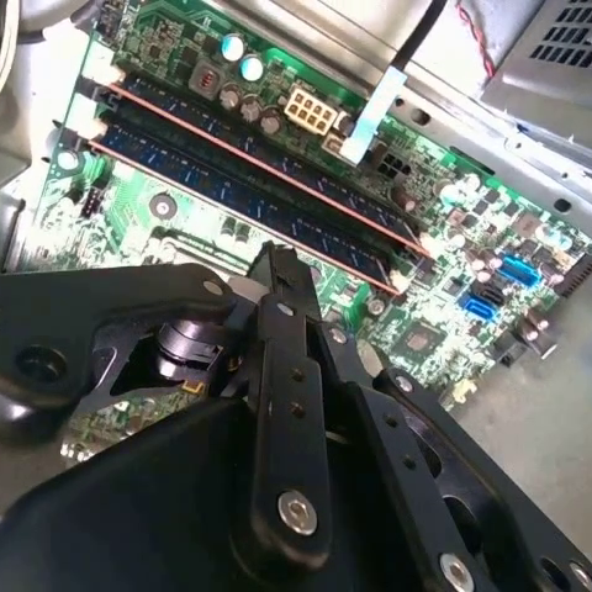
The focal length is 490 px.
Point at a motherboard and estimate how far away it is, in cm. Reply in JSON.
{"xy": [197, 154], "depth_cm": 20.0}
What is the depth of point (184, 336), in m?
0.105
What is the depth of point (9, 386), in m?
0.063
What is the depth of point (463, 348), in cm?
26.0
